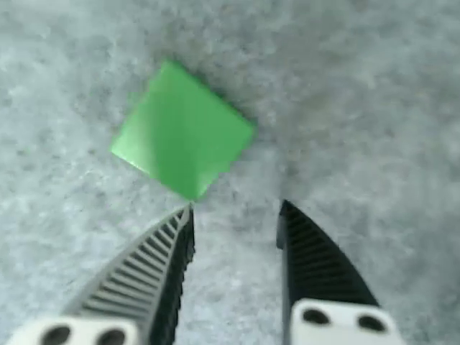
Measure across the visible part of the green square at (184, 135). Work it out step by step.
True size ≈ 3.5 cm
Opposite edges: (157, 178), (211, 93)
Apparent size = √((211 − 157)² + (178 − 93)²) = 101 px
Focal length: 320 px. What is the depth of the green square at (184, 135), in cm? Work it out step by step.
Depth = focal length × true size / apparent size = 320 × 3.5 / 101 = 11.1 cm
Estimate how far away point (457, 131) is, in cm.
12.0
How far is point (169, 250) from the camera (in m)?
0.099
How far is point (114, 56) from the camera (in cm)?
10.6
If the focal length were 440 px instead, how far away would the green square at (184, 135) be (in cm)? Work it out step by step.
Depth = focal length × true size / apparent size = 440 × 3.5 / 101 = 15.2 cm
